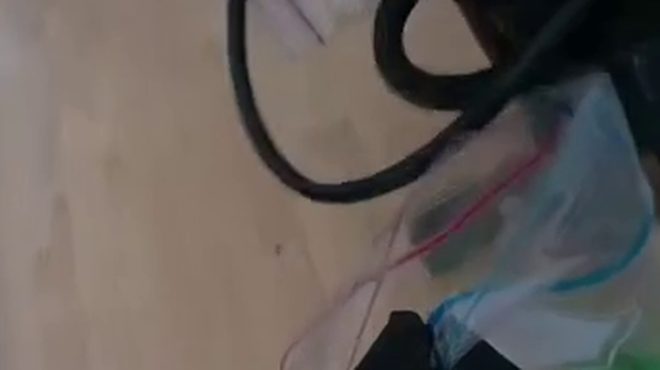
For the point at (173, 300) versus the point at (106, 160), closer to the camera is the point at (173, 300).
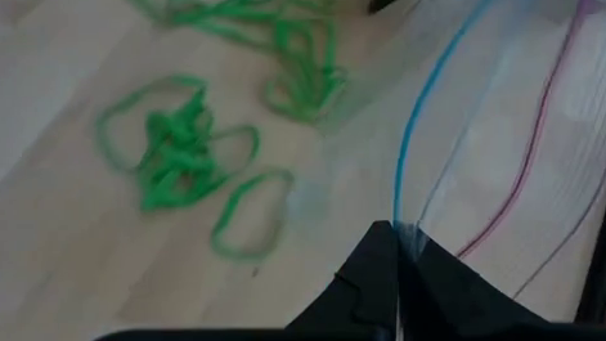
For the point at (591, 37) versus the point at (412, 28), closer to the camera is the point at (412, 28).
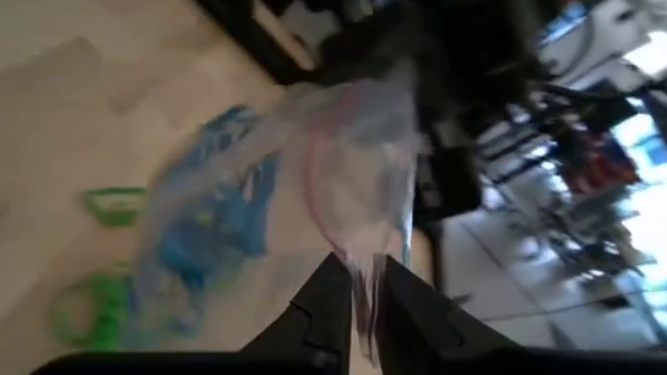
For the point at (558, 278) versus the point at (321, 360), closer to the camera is the point at (321, 360).
